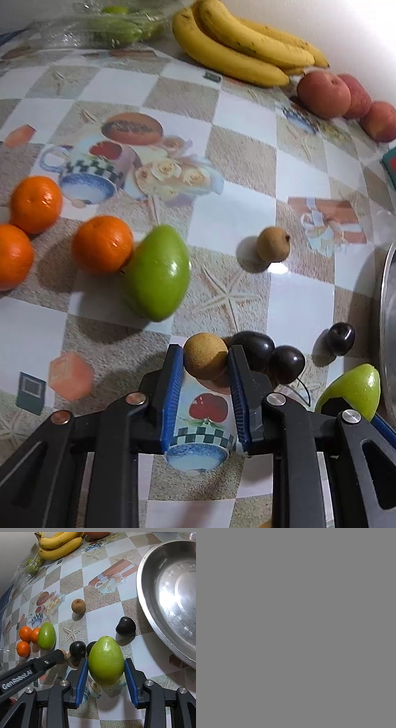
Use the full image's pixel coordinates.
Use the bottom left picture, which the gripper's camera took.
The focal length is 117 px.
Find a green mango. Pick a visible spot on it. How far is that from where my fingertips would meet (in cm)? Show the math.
Where the fingertips would meet: pixel (105, 663), depth ≈ 12.9 cm
Green mango: pixel (106, 662), depth ≈ 10.1 cm
Forward = object depth - fingertip depth = 10.1 - 12.9 = -2.8 cm
Right of the fingertips ≈ 0.1 cm
Down from the fingertips ≈ -0.9 cm
Straight-line distance = √(forward² + right² + down²) = √((-2.8)² + 0.1² + (-0.9)²) = 2.9 cm
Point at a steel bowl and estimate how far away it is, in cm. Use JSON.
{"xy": [147, 596], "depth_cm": 14.2}
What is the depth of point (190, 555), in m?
0.141
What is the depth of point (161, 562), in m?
0.158
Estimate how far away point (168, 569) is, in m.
0.161
